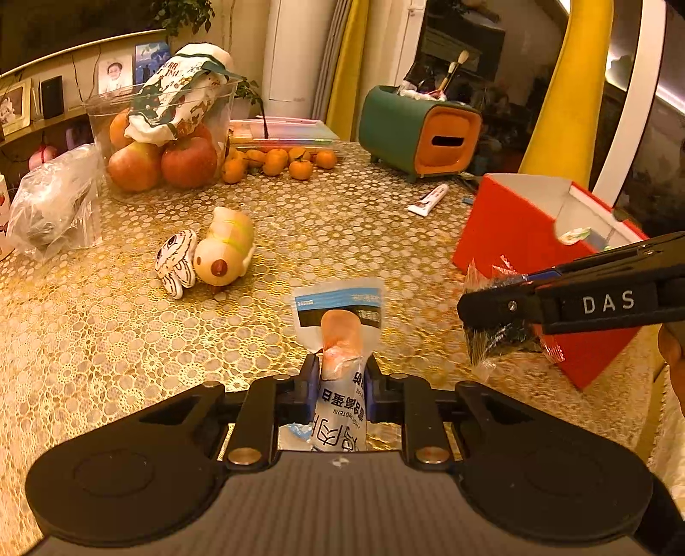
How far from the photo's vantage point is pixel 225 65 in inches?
14.17

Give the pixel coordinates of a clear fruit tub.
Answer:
(163, 141)

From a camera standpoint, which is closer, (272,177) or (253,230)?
(253,230)

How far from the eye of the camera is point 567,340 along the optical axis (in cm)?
23.5

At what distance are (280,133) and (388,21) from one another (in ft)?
4.246

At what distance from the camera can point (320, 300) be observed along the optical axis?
5.67 inches

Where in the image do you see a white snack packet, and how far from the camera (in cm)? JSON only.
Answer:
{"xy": [338, 317], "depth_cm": 14.0}

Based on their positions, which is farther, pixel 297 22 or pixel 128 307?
pixel 297 22

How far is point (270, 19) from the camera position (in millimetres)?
1212

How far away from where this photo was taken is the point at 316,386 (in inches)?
4.53

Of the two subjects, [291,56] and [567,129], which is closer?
[567,129]

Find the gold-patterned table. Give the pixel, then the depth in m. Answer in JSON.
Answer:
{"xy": [129, 325], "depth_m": 0.218}

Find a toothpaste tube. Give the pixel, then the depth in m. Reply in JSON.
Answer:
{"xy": [428, 200], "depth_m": 0.448}

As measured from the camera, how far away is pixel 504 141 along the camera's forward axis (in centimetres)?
233.3

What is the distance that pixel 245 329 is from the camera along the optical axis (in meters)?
0.238

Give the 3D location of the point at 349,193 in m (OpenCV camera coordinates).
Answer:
(0.014, -0.131, 0.448)

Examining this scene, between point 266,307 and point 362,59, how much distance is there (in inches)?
63.23

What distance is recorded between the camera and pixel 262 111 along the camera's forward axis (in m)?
1.524

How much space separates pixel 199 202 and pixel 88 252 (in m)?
0.159

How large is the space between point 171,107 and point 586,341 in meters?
0.523

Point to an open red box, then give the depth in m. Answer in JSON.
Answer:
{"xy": [505, 231], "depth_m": 0.276}

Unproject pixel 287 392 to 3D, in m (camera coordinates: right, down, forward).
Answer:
(-0.017, 0.034, 0.097)

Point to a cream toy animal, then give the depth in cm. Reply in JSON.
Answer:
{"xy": [223, 257], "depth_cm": 24.4}
